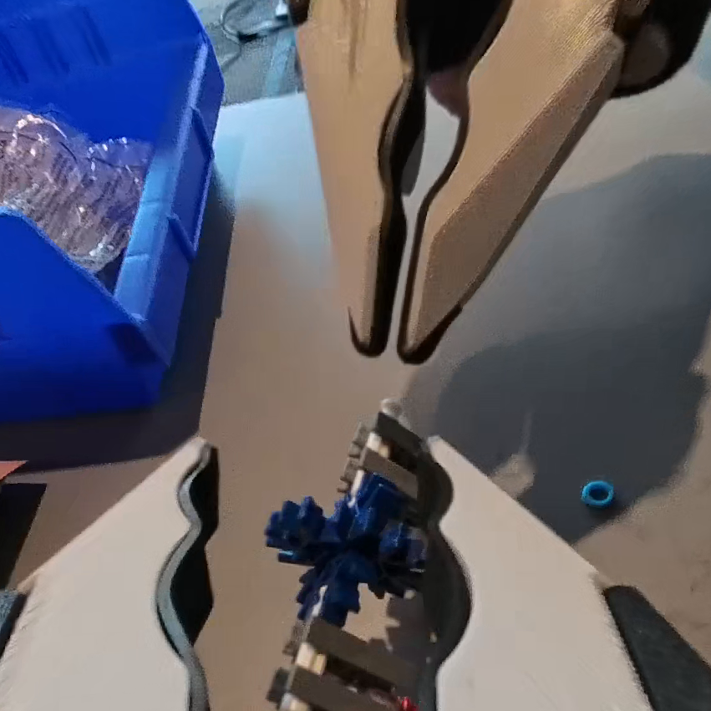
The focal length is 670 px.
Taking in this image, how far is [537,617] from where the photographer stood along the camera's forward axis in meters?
0.083

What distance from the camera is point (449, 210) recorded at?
0.140 metres

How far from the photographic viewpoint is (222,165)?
40.6cm

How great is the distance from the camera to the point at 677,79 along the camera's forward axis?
1.224ft

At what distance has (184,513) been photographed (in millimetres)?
104

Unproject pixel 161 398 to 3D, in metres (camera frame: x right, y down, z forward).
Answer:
(-0.084, 0.023, 0.290)

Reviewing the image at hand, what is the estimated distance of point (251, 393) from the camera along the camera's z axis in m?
0.283

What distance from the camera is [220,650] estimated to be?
0.204 metres

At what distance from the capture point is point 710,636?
0.184 meters

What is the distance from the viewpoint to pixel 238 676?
0.197 meters
